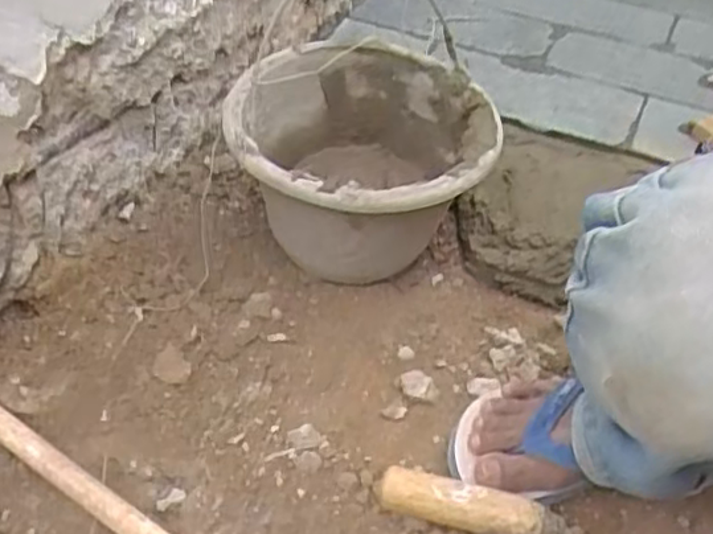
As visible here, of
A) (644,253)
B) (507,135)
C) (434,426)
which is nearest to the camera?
(644,253)

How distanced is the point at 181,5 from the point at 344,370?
498 mm

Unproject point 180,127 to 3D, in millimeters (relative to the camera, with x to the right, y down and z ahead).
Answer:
(-211, -167, 943)

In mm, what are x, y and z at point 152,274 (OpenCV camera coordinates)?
(-212, 8, 821)

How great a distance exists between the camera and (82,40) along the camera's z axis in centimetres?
77.4

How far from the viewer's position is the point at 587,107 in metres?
1.073

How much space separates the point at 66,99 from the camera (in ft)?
2.552

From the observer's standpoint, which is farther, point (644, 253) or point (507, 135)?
point (507, 135)

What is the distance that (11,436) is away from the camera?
2.195 feet

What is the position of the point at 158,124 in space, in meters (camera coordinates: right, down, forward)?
(-0.228, -0.163, 0.904)

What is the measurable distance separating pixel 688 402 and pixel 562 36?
1.013 meters

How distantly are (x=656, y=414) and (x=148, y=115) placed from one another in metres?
0.702

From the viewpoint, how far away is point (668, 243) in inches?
12.02

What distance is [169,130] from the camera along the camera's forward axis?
3.028 feet

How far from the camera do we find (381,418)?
694 millimetres

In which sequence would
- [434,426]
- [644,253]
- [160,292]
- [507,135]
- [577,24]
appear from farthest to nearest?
[577,24]
[507,135]
[160,292]
[434,426]
[644,253]

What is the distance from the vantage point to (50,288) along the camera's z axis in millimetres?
773

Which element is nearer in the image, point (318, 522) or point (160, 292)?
point (318, 522)

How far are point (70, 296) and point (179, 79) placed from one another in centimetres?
30.3

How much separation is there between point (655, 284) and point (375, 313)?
51.6 centimetres

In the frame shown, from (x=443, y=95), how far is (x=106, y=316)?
0.420 metres

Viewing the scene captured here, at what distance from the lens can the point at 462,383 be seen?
72.8 centimetres

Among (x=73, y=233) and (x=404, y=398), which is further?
(x=73, y=233)
